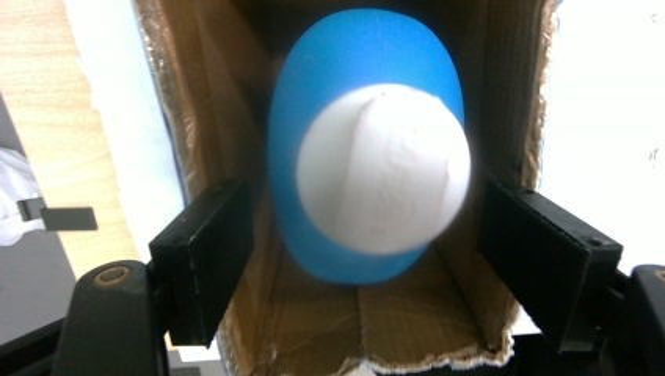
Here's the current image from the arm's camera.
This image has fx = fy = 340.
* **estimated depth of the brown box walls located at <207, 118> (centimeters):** 10.6
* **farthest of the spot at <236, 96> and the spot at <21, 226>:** spot at <21, 226>
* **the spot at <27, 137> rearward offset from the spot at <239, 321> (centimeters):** 16.5
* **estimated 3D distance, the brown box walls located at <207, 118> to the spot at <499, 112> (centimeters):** 8.9
